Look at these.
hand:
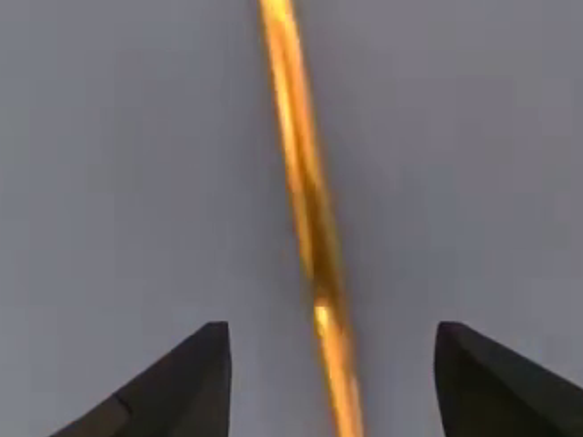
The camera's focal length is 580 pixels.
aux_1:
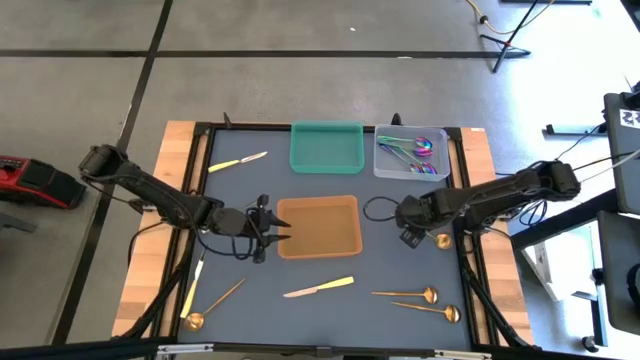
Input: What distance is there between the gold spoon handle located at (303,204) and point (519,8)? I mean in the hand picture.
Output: 2.3 in
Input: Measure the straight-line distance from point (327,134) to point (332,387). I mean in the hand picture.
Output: 2.3 in
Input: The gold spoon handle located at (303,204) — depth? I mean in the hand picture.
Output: 4.8 in
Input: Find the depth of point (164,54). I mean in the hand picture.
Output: 4.5 in
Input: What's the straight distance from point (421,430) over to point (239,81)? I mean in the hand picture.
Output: 3.5 in
